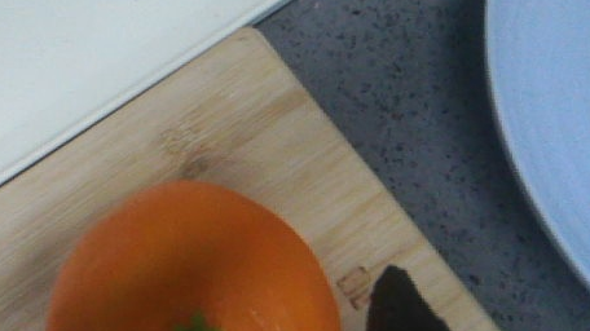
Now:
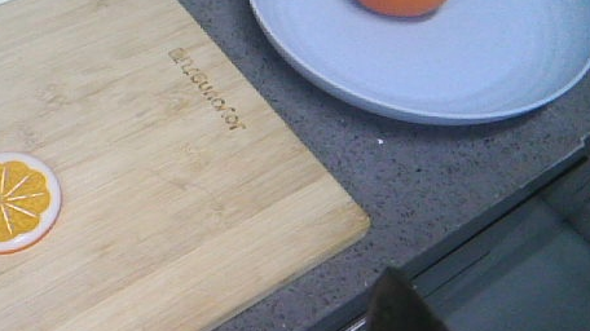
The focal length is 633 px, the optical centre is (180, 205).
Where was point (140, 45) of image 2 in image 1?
hidden
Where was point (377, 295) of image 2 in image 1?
on the gripper
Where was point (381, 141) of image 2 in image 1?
out of view
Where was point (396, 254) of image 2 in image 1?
out of view
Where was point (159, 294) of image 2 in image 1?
out of view
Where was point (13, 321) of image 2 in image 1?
out of view
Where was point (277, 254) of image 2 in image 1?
out of view
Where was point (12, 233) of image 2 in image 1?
out of view
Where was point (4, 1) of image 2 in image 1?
[11, 177]
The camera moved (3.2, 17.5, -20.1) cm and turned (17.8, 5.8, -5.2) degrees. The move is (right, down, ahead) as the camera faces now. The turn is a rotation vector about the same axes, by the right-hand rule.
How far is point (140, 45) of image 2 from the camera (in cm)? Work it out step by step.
In image 1: hidden, so can't triangulate
Estimated depth ≈ 38.3 cm
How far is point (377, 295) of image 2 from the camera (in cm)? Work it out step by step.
In image 1: it moves with the camera, so can't triangulate
Estimated depth ≈ 10.8 cm
